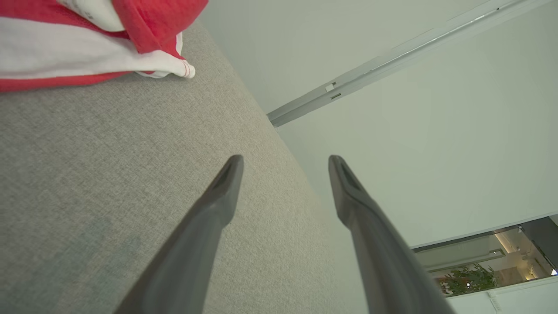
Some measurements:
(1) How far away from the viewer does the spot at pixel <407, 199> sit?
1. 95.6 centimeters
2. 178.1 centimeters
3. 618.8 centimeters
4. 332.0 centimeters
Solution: 1. 95.6 centimeters
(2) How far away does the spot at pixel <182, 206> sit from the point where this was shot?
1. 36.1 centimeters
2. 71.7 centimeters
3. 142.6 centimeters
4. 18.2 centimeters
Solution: 4. 18.2 centimeters
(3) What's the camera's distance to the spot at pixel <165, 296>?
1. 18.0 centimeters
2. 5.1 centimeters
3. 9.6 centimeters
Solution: 2. 5.1 centimeters
